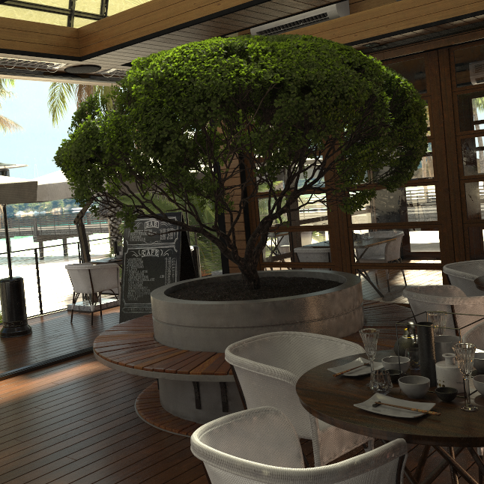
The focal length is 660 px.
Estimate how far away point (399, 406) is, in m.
2.398
